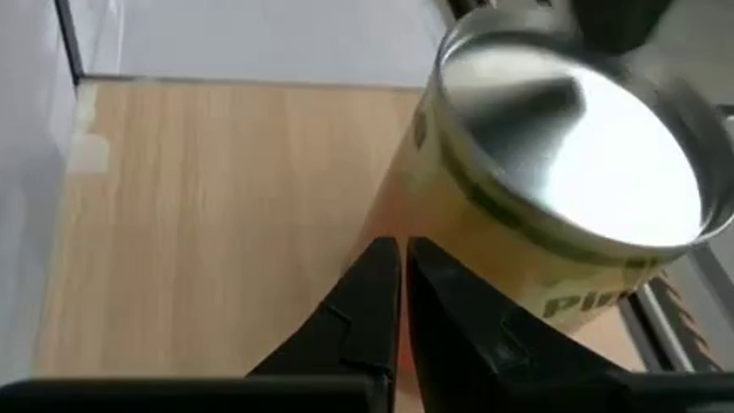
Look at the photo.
Input: Between the surface at (271, 109) and the surface at (129, 111), what's the distance? Measure in centimeters. Answer in JSON.
Output: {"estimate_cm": 5.5}
Input: distance from camera to the surface at (713, 57)? Measure in centimeters. Answer in JSON.
Output: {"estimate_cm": 212.2}
Input: Tell me how far into the scene the surface at (370, 164) sits, measured from the camera. Measure in centimeters. Answer in JSON.
Output: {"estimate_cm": 22.2}
Input: The surface at (271, 109): more than 30 cm from the lens or not? Answer in JSON.
Output: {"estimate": false}
